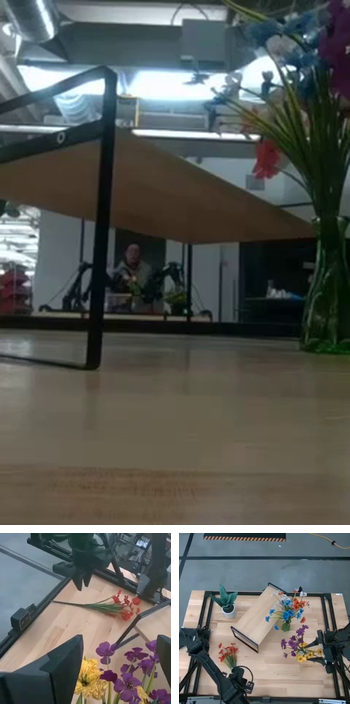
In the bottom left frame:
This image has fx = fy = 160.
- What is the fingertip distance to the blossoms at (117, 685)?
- approx. 114mm
